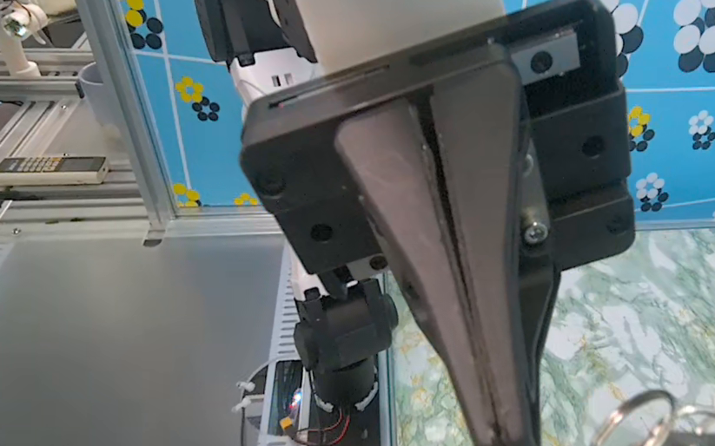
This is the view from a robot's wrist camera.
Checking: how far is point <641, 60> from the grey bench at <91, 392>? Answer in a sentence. The vector from point <641, 60> to the grey bench at <91, 392> has a length of 75 centimeters.
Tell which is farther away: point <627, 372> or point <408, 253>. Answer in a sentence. Of point <627, 372> and point <408, 253>, the more distant from the viewpoint is point <627, 372>.
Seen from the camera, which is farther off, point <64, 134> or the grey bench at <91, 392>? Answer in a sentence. Measured from the camera, the farther of point <64, 134> and the grey bench at <91, 392> is point <64, 134>.
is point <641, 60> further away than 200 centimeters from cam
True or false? False.
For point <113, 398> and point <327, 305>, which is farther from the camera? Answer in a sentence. Comparing point <113, 398> with point <327, 305>, the object at greater depth is point <113, 398>.
